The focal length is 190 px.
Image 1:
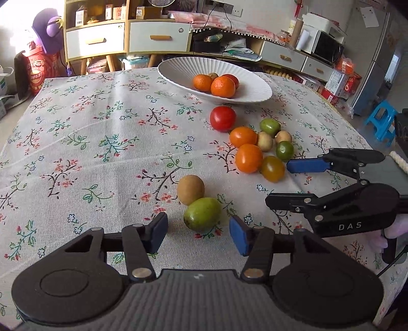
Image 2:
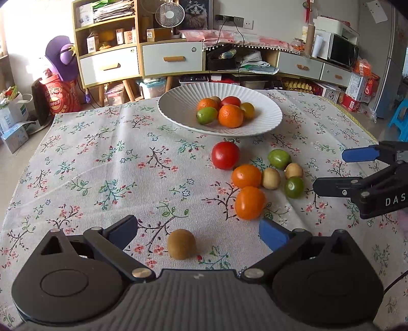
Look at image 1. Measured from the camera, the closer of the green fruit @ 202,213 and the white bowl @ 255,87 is the green fruit.
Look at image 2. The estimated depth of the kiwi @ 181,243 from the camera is 6.0 inches.
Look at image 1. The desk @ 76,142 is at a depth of 7.9 inches.
